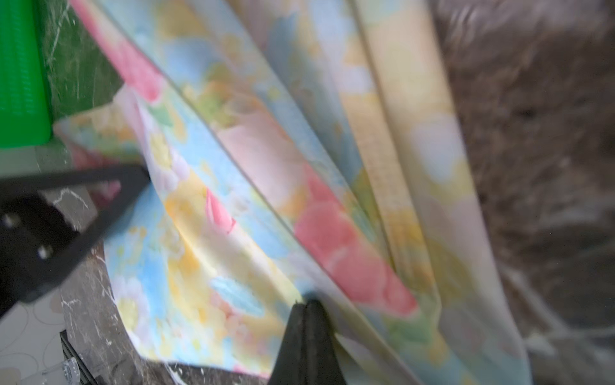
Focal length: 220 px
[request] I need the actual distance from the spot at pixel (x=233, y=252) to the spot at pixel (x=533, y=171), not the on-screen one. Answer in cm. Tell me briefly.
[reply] It comes to 11.5 centimetres.
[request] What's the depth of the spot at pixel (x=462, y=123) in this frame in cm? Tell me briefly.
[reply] Roughly 6.5 centimetres.
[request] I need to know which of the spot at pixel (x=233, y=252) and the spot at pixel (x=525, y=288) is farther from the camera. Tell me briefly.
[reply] The farther one is the spot at pixel (x=233, y=252).
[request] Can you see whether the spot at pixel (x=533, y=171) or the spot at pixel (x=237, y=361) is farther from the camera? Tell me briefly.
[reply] It would be the spot at pixel (x=237, y=361).
